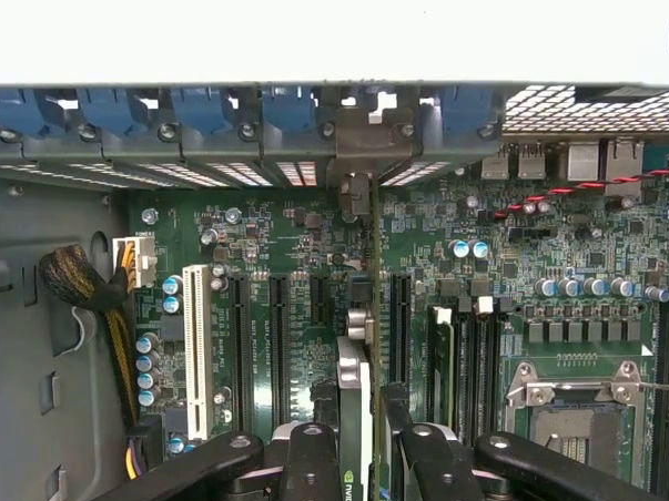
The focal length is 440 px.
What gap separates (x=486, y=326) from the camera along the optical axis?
0.224 metres

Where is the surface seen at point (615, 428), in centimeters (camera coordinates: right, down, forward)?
(15.1, 9.6, 23.2)

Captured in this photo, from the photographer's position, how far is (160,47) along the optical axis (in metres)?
0.070

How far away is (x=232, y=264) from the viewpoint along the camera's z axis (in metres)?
0.222

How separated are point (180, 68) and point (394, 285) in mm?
166

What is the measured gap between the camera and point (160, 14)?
0.069 metres

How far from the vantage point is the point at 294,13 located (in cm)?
7.0

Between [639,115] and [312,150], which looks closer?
[312,150]

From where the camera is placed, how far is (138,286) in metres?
0.199

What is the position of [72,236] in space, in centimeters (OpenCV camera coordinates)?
(-10.9, -0.6, 18.1)

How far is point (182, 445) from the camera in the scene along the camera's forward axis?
21.9 cm

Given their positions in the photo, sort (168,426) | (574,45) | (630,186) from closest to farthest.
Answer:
(574,45)
(630,186)
(168,426)

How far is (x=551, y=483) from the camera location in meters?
0.084

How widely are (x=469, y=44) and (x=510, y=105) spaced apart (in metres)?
0.084

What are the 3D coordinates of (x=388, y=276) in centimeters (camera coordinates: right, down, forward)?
(2.8, 1.3, 22.4)

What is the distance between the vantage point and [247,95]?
10.8cm

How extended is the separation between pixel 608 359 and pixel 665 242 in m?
0.069

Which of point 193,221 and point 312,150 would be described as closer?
point 312,150

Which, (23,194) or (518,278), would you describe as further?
(518,278)

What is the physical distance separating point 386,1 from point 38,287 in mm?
157

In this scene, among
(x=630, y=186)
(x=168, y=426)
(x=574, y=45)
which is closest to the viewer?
(x=574, y=45)

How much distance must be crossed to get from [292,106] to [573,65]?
0.056 m

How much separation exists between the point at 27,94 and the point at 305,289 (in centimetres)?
15.0
